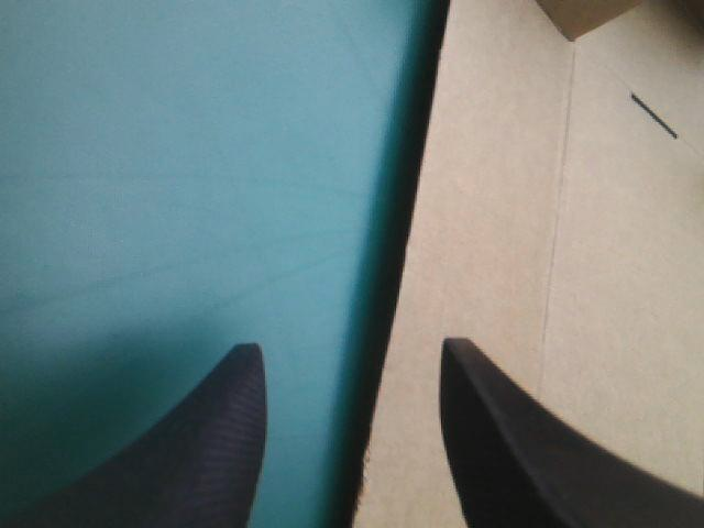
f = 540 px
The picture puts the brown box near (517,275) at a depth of 24.9 cm.
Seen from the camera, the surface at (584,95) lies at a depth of 29.4 cm.
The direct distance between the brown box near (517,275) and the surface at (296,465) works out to 13.2 cm.
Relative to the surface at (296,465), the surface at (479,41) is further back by 7.2 cm.
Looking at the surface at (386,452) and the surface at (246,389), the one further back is the surface at (386,452).
